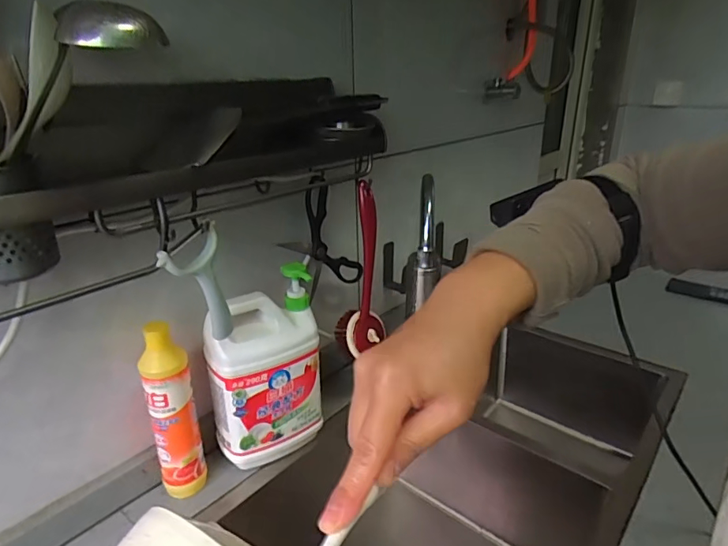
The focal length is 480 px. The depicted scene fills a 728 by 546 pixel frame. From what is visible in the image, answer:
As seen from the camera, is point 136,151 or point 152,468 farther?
point 152,468

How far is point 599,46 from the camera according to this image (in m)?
1.40

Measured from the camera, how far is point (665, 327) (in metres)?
0.86

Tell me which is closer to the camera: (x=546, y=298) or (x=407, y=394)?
(x=407, y=394)

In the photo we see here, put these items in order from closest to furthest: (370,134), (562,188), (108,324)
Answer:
(562,188) → (108,324) → (370,134)

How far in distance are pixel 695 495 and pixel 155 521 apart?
643 mm

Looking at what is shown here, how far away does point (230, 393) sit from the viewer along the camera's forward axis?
0.60m

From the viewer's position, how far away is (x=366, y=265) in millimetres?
739

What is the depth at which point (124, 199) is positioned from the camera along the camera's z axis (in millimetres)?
418

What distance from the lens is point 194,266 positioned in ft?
1.59

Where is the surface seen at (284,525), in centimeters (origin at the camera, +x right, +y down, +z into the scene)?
(-12.6, 40.3, 76.8)

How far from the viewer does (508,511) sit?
76.4 centimetres

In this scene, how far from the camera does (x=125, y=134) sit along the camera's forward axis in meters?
0.50

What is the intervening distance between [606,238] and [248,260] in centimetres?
51.7

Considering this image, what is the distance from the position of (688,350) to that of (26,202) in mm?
985

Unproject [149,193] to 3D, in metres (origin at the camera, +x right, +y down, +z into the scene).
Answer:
(-0.192, -0.071, 0.432)

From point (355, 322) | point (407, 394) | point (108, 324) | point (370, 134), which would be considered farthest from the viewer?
point (355, 322)

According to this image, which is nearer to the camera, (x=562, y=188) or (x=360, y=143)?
(x=562, y=188)

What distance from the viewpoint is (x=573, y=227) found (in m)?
0.33

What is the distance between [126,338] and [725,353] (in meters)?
0.95

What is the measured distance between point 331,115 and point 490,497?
25.06 inches

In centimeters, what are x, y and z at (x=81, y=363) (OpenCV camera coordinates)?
(-32.1, 10.3, 54.9)

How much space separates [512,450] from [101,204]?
0.67 metres
